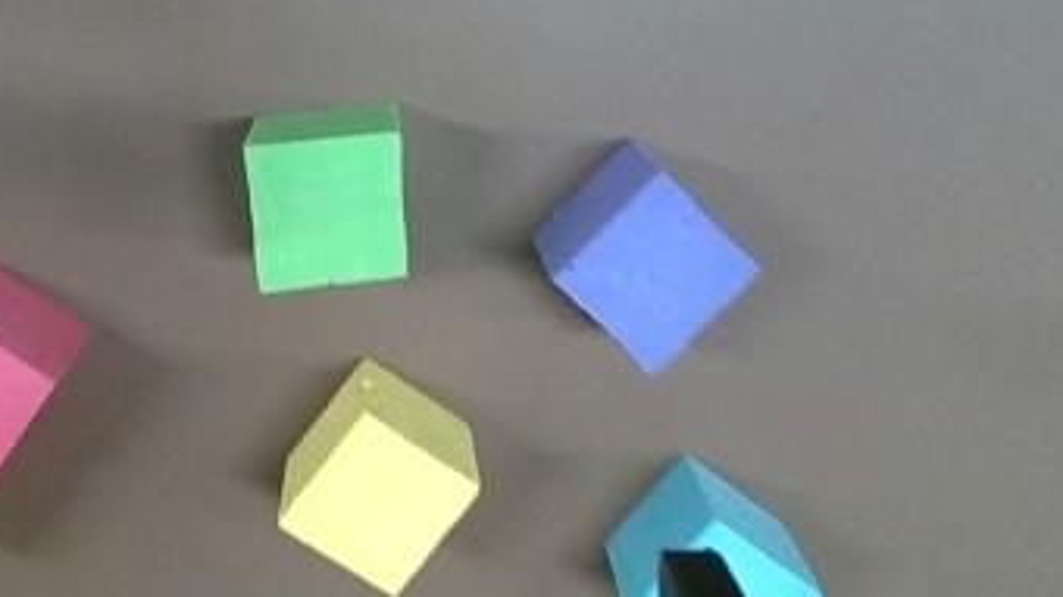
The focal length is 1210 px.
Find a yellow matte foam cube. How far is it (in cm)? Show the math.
Location: (382, 473)
Edge pixels: (328, 554), (434, 403)
Span in pixels = √((434 - 328)² + (554 - 403)²) = 184 px
True span ≈ 7.8 cm
Distance from the camera = focal length × true span / span in pixels = 1210 × 7.8 / 184 = 51.3 cm
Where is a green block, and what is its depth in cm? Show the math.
Location: (326, 170)
Edge pixels: (252, 205), (402, 190)
Span in pixels = √((402 - 252)² + (205 - 190)²) = 151 px
True span ≈ 5.7 cm
Distance from the camera = focal length × true span / span in pixels = 1210 × 5.7 / 151 = 45.7 cm
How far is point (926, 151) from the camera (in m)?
0.519
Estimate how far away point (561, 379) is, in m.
0.544
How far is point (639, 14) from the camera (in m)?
0.507
